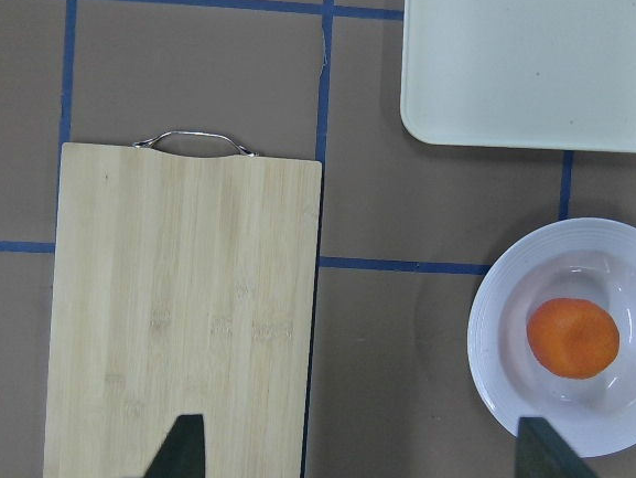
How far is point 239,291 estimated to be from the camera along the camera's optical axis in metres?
0.489

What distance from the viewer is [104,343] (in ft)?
1.595

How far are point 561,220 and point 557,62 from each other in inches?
6.04

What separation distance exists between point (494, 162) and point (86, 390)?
0.452 meters

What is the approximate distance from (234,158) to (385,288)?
193mm

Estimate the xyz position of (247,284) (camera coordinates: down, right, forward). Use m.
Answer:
(0.043, -0.068, 0.489)

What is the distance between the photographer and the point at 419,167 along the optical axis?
0.498 m

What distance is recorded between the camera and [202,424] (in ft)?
0.485

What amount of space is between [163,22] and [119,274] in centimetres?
24.3

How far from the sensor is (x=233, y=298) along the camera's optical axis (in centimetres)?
48.9

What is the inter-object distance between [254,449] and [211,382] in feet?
0.256

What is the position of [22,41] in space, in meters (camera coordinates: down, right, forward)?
(-0.187, -0.280, 0.484)

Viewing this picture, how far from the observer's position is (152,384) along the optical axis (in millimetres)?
488

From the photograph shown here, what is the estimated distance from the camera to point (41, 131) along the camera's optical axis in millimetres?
487

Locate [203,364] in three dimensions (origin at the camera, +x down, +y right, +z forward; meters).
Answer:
(0.121, -0.110, 0.489)

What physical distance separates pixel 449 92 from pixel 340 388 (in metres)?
0.307

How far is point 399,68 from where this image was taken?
0.495 metres

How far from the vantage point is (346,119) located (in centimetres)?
49.5
